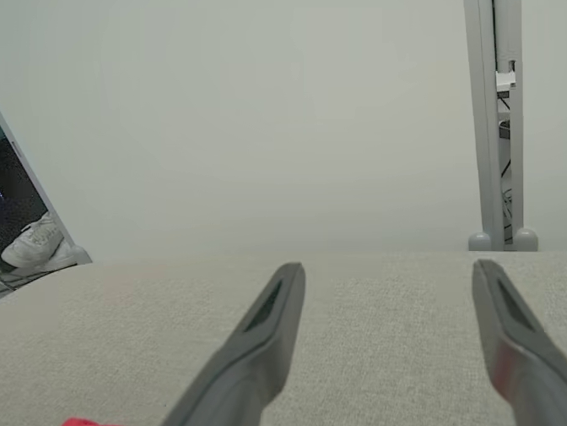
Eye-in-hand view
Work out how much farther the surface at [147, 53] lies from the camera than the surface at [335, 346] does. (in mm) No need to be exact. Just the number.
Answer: 501
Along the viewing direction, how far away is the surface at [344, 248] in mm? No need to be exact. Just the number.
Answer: 796
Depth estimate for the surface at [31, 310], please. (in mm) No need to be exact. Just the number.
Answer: 558
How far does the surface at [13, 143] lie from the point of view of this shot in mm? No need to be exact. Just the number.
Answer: 1077
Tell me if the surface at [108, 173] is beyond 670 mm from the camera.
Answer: yep
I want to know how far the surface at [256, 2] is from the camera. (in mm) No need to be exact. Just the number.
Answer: 673
